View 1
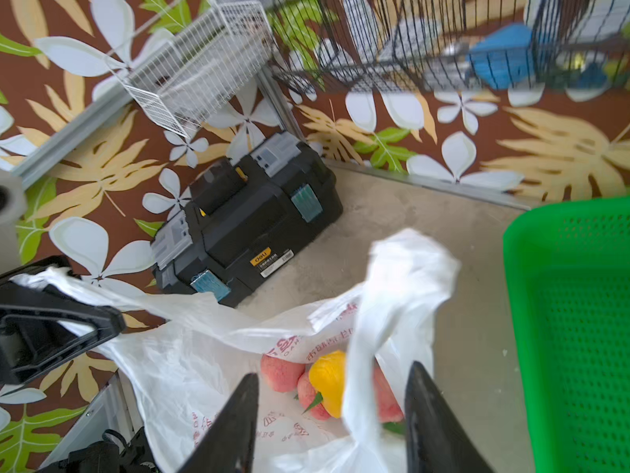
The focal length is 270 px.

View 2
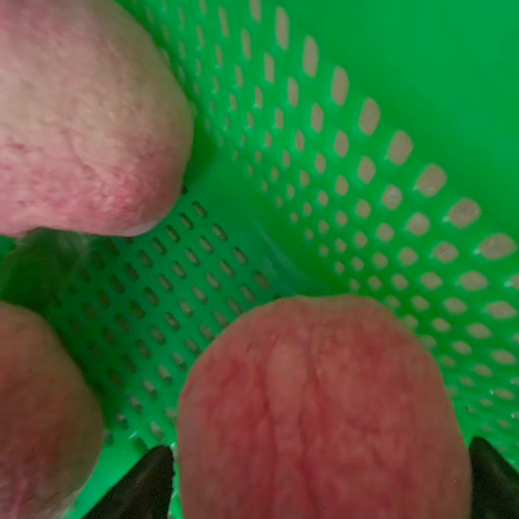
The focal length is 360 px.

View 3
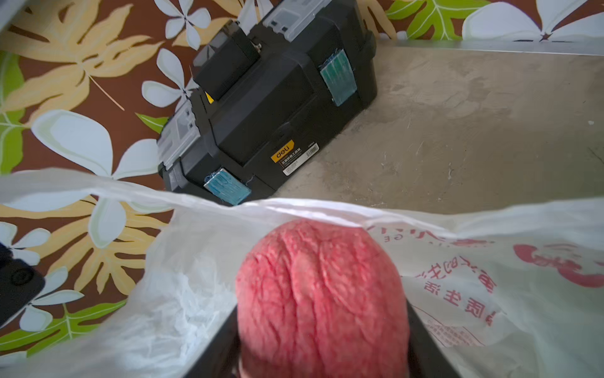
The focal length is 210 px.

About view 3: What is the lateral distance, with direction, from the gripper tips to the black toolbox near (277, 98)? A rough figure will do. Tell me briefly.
Roughly 4 cm to the left for the black toolbox near (277, 98).

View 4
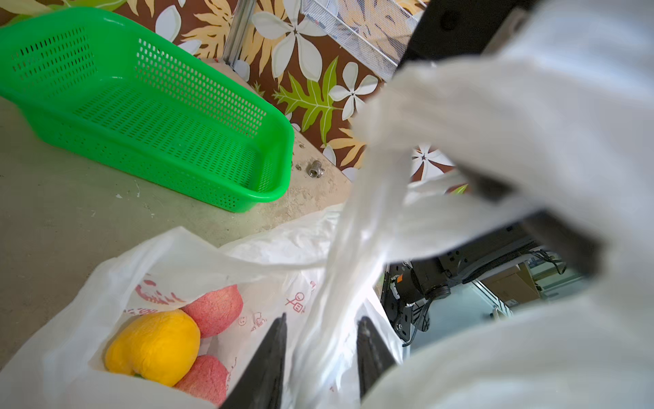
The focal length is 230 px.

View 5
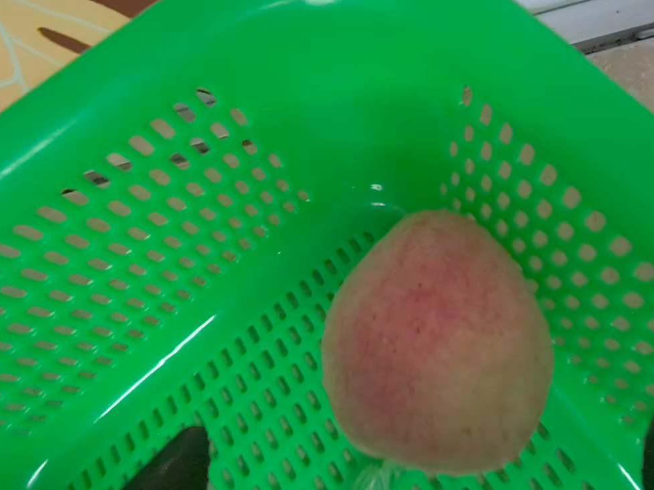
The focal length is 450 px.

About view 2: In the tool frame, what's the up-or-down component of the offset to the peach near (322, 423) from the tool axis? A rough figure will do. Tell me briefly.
Just 3 cm up.

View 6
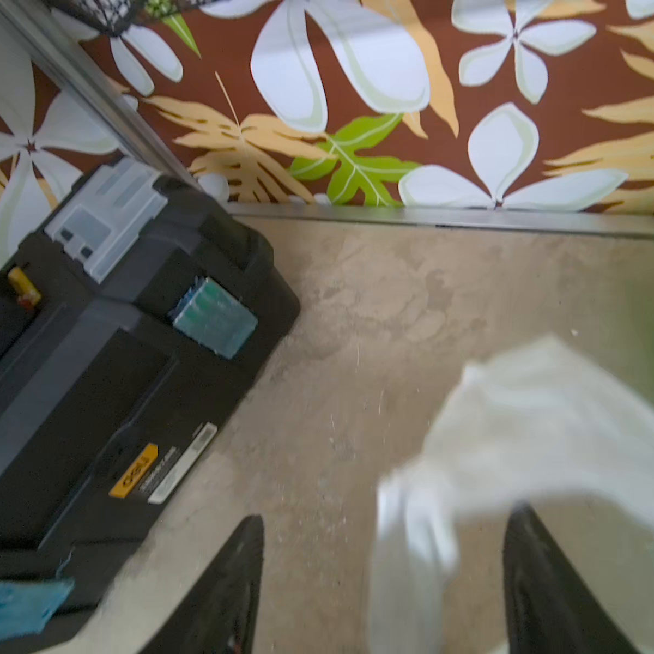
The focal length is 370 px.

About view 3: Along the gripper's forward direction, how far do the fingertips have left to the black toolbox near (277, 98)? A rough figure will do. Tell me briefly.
Around 28 cm to go.

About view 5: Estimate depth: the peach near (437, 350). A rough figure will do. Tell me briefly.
Roughly 11 cm.

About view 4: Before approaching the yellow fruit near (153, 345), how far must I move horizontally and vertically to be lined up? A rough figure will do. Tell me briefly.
Go 15 cm to the left and 11 cm down.

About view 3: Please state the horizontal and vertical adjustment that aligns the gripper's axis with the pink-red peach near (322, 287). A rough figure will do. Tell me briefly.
Adjust 1 cm to the right and 3 cm up.

